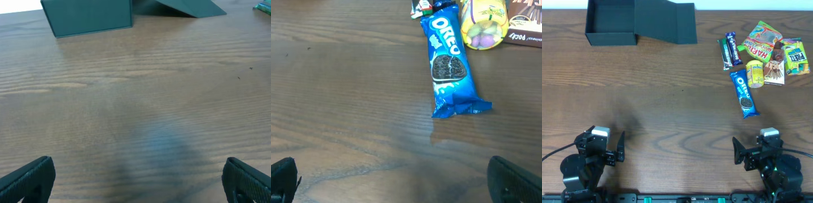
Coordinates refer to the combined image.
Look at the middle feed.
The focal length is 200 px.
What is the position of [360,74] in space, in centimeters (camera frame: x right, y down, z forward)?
(-6.4, -3.8, 27.2)

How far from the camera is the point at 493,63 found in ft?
0.880

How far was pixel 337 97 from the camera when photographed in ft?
0.827

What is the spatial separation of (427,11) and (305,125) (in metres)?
0.255

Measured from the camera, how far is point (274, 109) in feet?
0.811

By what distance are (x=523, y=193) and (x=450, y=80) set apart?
14.6cm

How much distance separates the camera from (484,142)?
0.209 meters

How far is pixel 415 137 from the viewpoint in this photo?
215mm

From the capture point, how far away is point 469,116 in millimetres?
226

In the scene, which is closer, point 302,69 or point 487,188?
point 487,188

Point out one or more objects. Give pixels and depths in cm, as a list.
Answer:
- yellow packet [484, 20]: 24.2 cm
- blue Oreo pack [450, 62]: 21.7 cm
- Pocky box [536, 17]: 27.2 cm

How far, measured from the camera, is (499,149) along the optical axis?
204 millimetres

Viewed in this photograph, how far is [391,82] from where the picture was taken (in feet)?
0.851

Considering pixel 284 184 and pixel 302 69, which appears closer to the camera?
pixel 284 184

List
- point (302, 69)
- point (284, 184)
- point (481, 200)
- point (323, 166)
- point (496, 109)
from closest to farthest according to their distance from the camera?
point (284, 184) → point (481, 200) → point (323, 166) → point (496, 109) → point (302, 69)

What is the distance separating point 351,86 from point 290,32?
19.4cm

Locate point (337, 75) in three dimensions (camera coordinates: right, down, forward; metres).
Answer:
(-0.099, -0.037, 0.273)

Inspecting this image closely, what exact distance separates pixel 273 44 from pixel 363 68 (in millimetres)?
187
